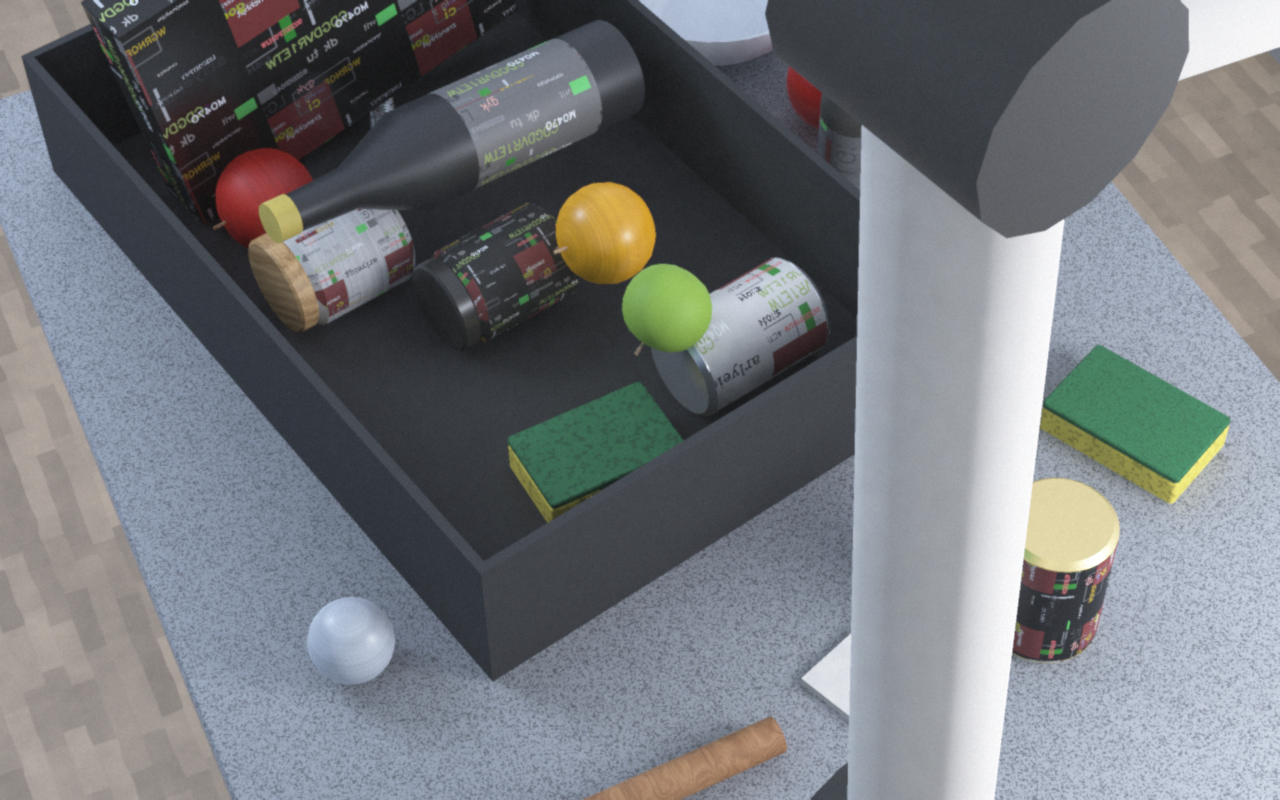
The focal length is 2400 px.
Input: Find the distance between the ball near <351, 640> and the camera. Measure in metres. Round it.
Output: Maybe 1.5 m.
Input: Find the distance between the sponge near <1134, 423> and the camera. Measure in metres. Round it.
Output: Maybe 1.7 m.
Input: Find the distance between the jar near <493, 277> and the camera. Measure in metres. Round it.
Output: Maybe 1.7 m.
Input: Find the distance between the surface at <1239, 317> and the camera. Measure in metres. Round it.
Output: Maybe 3.0 m.
Input: Find the distance between the can near <748, 337> and the camera. Measure in metres. Round it.
Output: Maybe 1.7 m.
Input: Find the distance between the surface at <518, 268> and the camera. Measure in metres. Round it.
Output: Maybe 1.7 m.
Input: The sponge near <1134, 423> is how far from the jar near <493, 277>? Measure in metres. Round it.
Output: I'd say 0.5 m.
Input: The surface at <730, 332> is how far from the camera? Measure in metres. Round it.
Output: It's about 1.7 m away.
